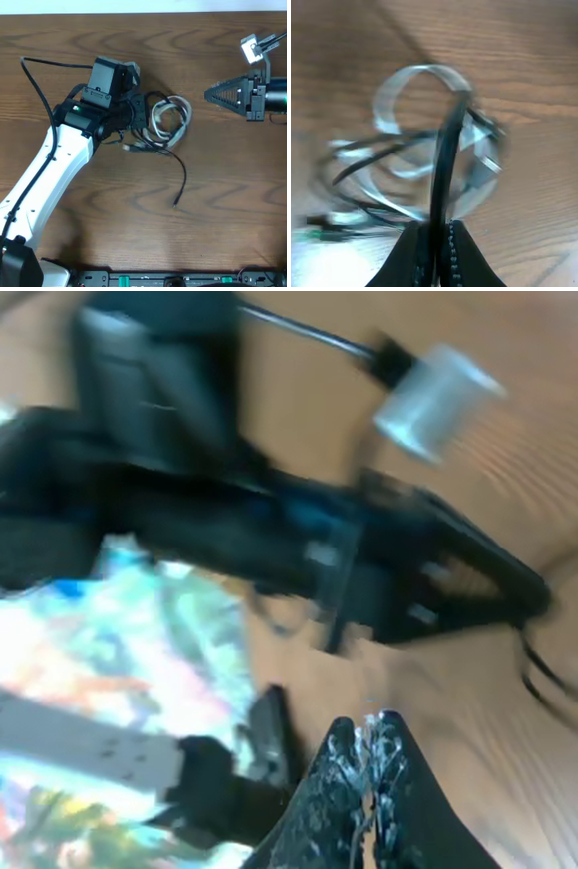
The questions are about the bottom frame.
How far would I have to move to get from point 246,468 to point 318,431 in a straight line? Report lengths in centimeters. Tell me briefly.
roughly 74.4 cm
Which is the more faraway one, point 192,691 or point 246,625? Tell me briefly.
Farther: point 192,691
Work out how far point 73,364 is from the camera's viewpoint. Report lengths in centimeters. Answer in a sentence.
Its depth is about 19.6 cm.
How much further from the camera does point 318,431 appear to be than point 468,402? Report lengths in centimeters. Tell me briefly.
By about 73.7 cm.
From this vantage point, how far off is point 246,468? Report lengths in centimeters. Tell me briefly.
About 22.4 cm.
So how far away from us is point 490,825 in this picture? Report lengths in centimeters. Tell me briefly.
38.4 cm, roughly.
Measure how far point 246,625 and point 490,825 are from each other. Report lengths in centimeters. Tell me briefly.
~61.7 cm
